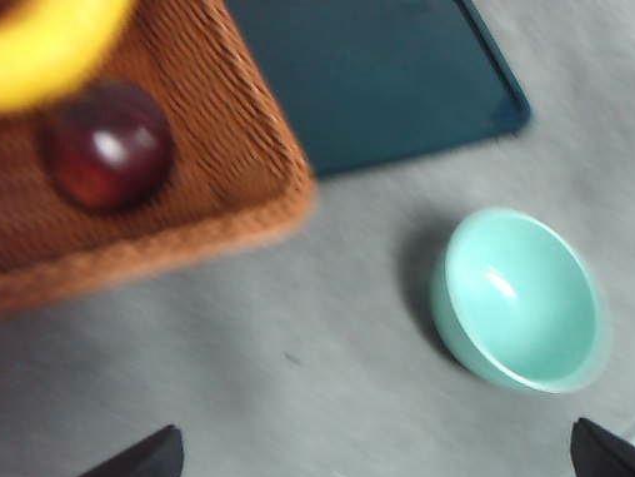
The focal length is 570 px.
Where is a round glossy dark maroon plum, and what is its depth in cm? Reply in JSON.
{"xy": [108, 144], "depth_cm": 26.4}
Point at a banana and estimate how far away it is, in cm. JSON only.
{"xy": [35, 53], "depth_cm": 28.0}
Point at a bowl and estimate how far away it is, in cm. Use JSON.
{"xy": [515, 297], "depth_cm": 42.5}
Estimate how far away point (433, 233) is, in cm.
42.0
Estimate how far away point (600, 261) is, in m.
0.492
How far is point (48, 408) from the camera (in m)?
0.273
